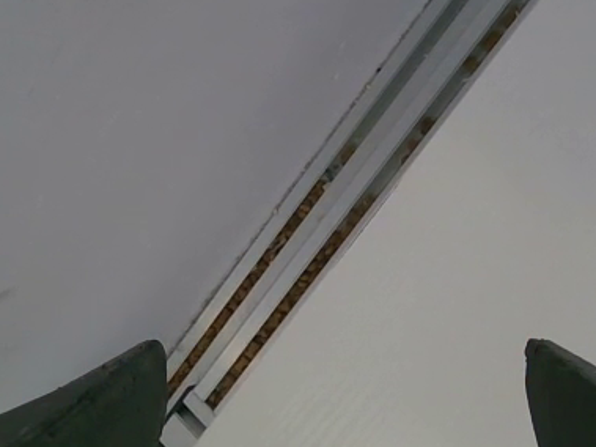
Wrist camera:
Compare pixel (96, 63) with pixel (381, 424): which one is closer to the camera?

Pixel (96, 63), it seems.

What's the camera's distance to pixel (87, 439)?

Approximately 10.4 cm.

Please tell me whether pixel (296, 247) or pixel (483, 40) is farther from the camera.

Pixel (296, 247) is farther.

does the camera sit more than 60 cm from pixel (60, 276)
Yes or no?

No

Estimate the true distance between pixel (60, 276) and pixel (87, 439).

My estimate is 19.9 cm.

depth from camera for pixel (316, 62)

Around 32.4 cm.

